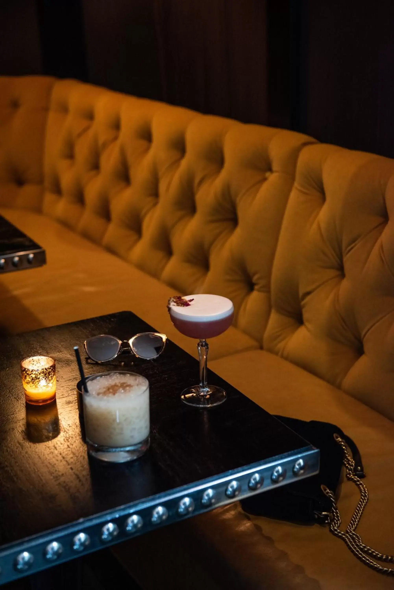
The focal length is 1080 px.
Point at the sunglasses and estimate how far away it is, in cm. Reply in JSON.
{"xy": [118, 346], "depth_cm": 168.7}
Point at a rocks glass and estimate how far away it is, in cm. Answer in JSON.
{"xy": [116, 416], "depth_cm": 141.7}
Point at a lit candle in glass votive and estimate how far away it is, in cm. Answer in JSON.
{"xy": [39, 379], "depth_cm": 157.2}
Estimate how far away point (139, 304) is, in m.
2.418
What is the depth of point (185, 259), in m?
2.504
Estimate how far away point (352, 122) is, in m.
2.233
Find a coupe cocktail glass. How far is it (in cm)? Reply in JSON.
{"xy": [201, 328], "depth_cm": 159.7}
